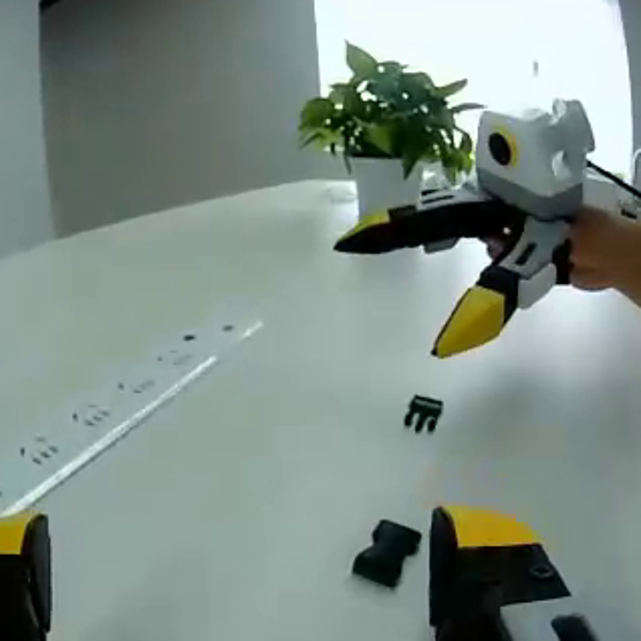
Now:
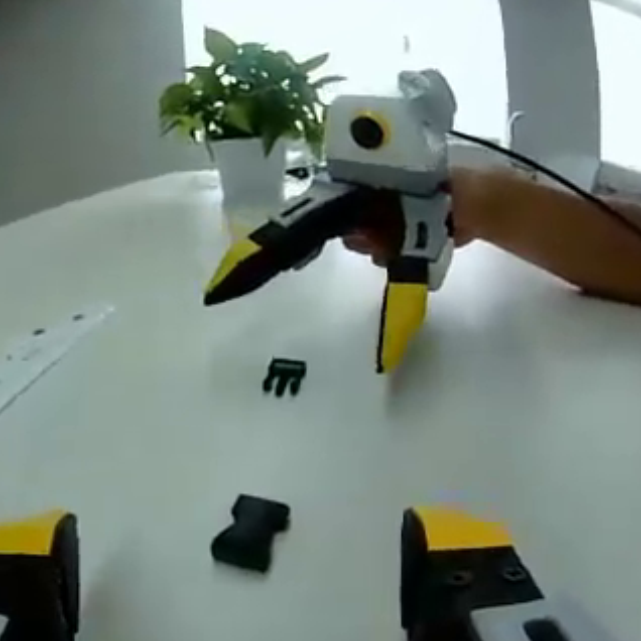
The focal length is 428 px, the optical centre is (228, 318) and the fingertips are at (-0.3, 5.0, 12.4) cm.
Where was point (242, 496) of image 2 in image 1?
[383, 521]
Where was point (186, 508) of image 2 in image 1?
[328, 527]
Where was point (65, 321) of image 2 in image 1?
[214, 330]
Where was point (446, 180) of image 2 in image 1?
[576, 214]
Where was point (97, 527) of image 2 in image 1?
[243, 534]
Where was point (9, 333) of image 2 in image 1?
[153, 334]
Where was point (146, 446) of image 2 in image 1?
[295, 465]
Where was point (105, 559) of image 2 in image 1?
[239, 566]
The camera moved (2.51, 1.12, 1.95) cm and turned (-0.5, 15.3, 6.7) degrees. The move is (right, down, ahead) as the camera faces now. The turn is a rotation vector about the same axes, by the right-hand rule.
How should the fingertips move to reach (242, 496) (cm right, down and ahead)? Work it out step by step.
Match in image 1: (383, 521)
Lens distortion: too large to triangulate
Estimated depth: about 14.9 cm
Right of the camera: about 0.5 cm
Down from the camera: about 6.6 cm
Offset = (right, down, depth) - fingertips = (0.5, 6.6, 14.9) - (-0.3, 5.0, 12.4) = (0.8, 1.6, 2.5) cm
Between the fingers? no
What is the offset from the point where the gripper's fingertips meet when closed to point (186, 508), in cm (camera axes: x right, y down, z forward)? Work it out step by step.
Match in image 1: (328, 527)
Lens distortion: too large to triangulate
Estimated depth: about 15.4 cm
Right of the camera: about -1.6 cm
Down from the camera: about 7.4 cm
Offset = (right, down, depth) - fingertips = (-1.6, 7.4, 15.4) - (-0.3, 5.0, 12.4) = (-1.3, 2.4, 3.0) cm
Between the fingers? no
